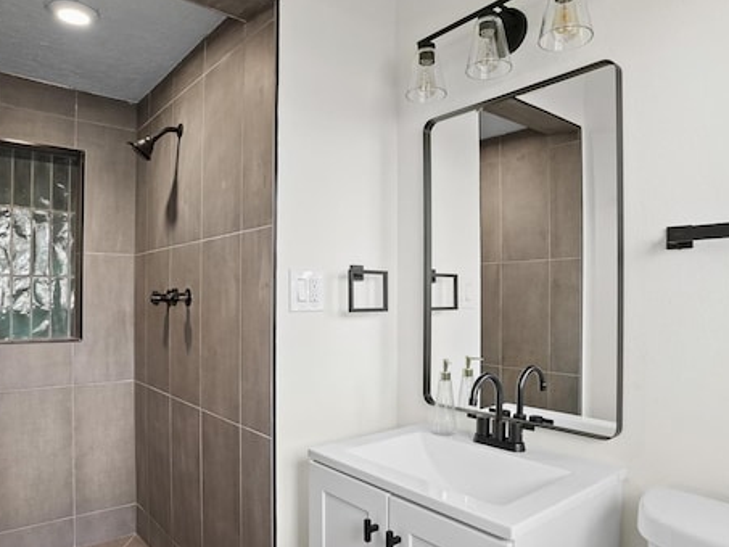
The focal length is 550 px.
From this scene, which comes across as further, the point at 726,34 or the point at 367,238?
the point at 367,238

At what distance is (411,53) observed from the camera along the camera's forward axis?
191cm

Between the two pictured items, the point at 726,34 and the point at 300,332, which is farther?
the point at 300,332

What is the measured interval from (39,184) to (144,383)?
1.06 metres

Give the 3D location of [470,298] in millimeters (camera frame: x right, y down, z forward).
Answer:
(327, 78, 1742)

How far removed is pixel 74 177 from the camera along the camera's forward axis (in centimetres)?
263

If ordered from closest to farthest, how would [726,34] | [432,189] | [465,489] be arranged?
[726,34] → [465,489] → [432,189]

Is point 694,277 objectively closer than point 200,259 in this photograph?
Yes

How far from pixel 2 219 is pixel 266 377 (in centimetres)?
164

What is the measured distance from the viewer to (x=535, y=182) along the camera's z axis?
1580 millimetres

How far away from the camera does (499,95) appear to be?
1.66m

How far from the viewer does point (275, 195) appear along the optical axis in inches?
64.6

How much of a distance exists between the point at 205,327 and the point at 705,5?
1.74 m

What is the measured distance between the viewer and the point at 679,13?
1.30 m

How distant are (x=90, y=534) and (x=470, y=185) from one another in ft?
7.88

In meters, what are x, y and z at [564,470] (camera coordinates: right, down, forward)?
(0.48, 0.48, 1.37)

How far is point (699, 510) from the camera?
44.5 inches

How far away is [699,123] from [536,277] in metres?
0.52

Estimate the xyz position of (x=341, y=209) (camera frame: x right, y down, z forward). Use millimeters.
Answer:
(-75, -203, 1784)

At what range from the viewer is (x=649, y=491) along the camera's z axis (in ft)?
4.12

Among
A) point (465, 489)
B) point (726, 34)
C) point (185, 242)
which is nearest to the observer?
point (726, 34)

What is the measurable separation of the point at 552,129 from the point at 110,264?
7.00ft

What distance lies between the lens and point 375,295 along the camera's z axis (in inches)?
74.0
